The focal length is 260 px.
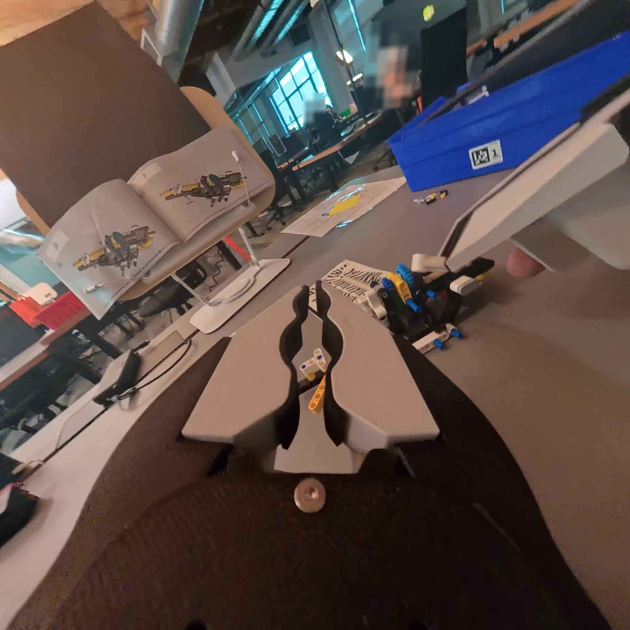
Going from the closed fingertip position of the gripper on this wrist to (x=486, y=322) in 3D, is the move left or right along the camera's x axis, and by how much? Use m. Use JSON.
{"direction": "right", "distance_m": 0.137}

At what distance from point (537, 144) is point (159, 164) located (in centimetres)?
53.0

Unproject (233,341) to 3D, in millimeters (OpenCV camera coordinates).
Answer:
(-29, 9, 94)

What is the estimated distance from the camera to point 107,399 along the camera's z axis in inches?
16.92

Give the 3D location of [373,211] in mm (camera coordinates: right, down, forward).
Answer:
(118, -208, 532)

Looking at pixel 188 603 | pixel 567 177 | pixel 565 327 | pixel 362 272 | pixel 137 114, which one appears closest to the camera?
pixel 188 603

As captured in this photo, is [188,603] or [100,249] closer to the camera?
[188,603]

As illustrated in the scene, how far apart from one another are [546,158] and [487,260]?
0.379 feet

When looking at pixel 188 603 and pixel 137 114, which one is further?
pixel 137 114

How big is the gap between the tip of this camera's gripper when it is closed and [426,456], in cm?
10.6

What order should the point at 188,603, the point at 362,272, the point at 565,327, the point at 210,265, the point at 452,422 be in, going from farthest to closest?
the point at 210,265, the point at 362,272, the point at 565,327, the point at 452,422, the point at 188,603

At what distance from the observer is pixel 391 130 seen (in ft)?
8.061

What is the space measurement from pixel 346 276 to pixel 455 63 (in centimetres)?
249.8

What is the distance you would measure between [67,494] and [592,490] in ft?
1.612

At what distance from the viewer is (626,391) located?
0.138 metres

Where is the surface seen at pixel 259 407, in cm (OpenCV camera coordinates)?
(-1.5, 2.5, 7.1)

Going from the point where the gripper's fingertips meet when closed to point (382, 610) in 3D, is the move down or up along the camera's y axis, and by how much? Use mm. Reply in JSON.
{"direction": "down", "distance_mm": 57}

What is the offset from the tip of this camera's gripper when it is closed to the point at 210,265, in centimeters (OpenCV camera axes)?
(-160.5, -74.6, 391.9)

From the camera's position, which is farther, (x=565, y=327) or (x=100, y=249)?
(x=100, y=249)

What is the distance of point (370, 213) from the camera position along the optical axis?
0.537 m

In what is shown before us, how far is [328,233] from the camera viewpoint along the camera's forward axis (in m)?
0.574

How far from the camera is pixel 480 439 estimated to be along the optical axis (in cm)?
6.4

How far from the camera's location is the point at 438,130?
0.396 m

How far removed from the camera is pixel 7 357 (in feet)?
6.144

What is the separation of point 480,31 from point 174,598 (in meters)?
7.725

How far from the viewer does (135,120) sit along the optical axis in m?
0.421

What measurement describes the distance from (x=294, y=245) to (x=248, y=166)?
8.28 inches
